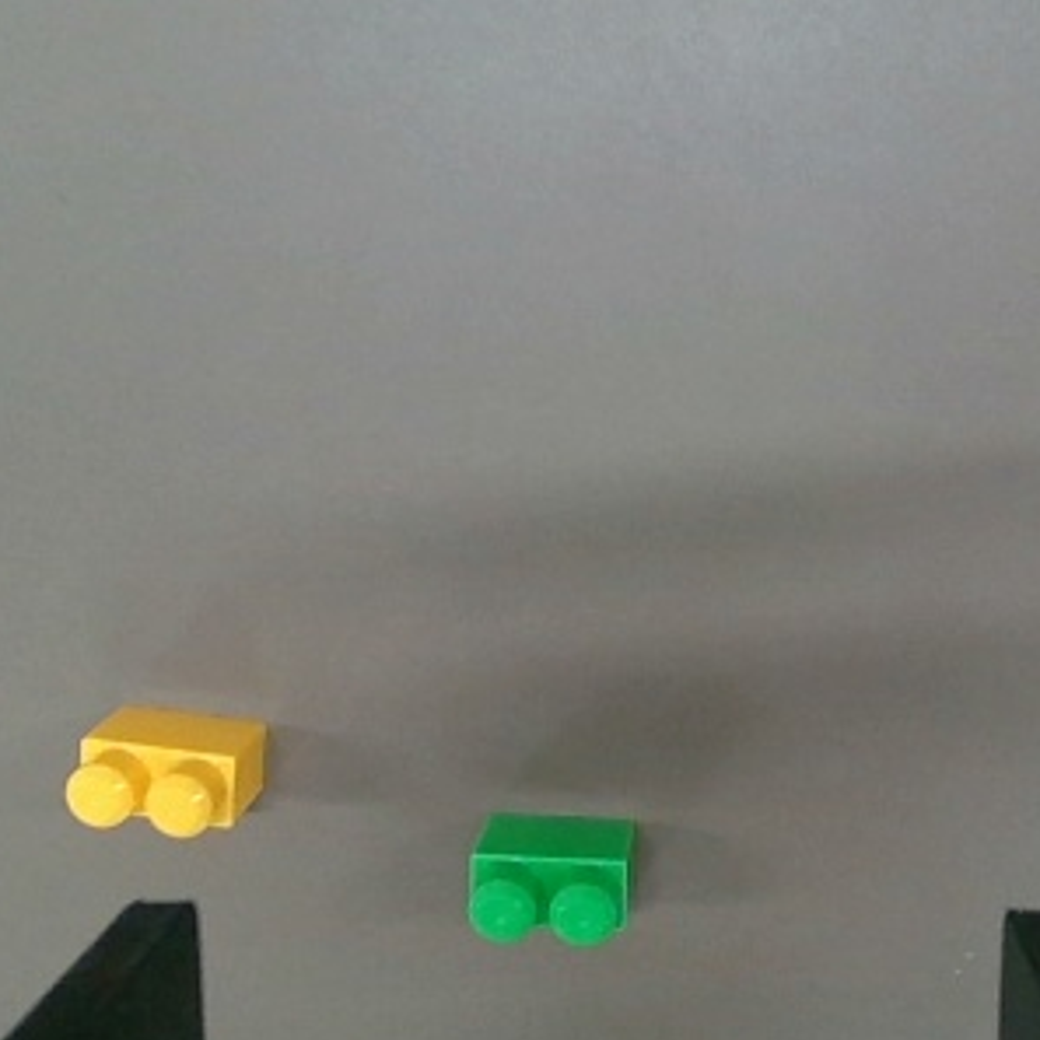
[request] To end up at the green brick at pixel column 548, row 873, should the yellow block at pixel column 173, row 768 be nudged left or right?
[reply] right
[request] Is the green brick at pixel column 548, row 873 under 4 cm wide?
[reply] no
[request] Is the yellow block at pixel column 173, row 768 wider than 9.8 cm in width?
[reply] no
